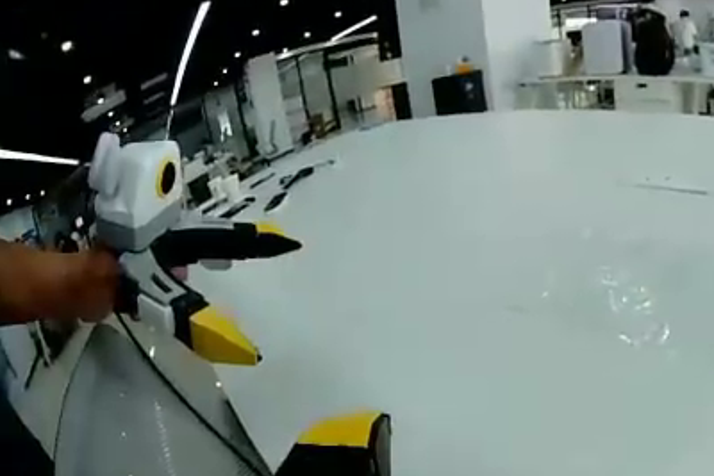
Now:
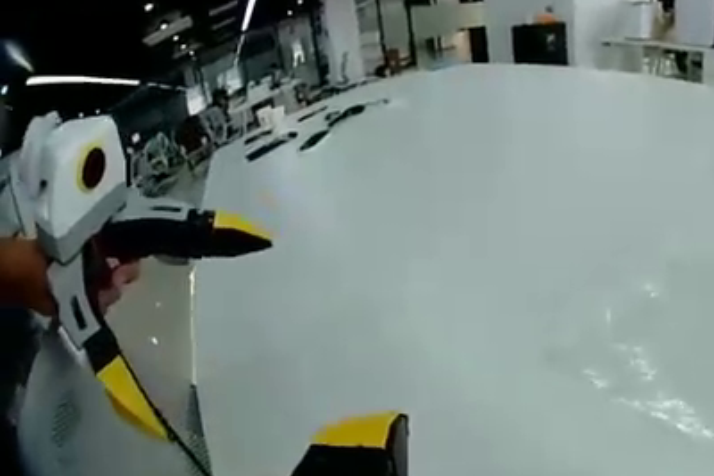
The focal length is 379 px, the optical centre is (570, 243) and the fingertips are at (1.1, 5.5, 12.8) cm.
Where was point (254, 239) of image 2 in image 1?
[288, 241]
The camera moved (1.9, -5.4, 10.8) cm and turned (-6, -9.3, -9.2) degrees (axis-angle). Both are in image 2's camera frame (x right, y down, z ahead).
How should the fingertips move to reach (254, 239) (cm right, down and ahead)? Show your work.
Match in image 1: (288, 241)
Lens distortion: too large to triangulate
Depth by eye ≈ 20.1 cm
Right of the camera ≈ -22.7 cm
Down from the camera ≈ -0.2 cm
From the fingertips = (right, down, depth) − fingertips = (-22.7, -0.2, 20.1) − (1.1, 5.5, 12.8) = (-23.8, -5.7, 7.3) cm
Is that point where the fingertips would close? no
